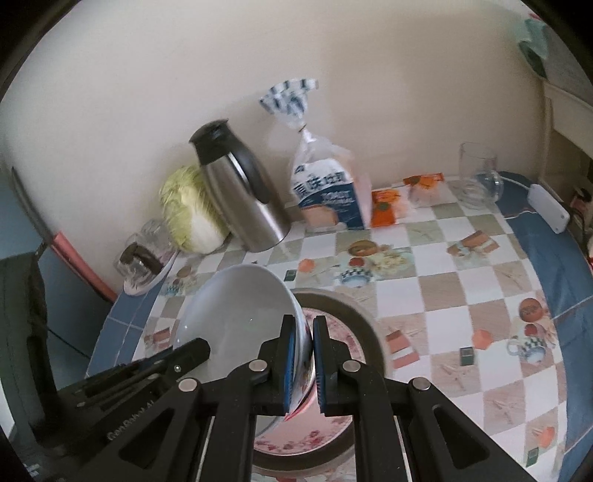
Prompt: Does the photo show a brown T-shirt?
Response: No

Prompt: How far is the floral plate from me, looking through this camera? Not visible? Then just say 'null'.
Response: 9.6 inches

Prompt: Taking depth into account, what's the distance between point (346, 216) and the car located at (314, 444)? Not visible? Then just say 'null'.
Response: null

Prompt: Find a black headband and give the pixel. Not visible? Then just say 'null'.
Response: null

